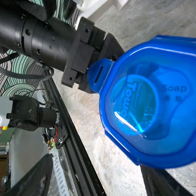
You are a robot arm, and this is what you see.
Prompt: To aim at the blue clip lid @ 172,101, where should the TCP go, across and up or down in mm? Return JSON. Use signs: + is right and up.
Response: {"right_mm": 52, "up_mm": 52}

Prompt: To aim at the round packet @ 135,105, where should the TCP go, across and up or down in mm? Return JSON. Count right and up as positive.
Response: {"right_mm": 32, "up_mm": 43}

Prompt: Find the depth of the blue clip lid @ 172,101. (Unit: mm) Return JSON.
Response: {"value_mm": 74}

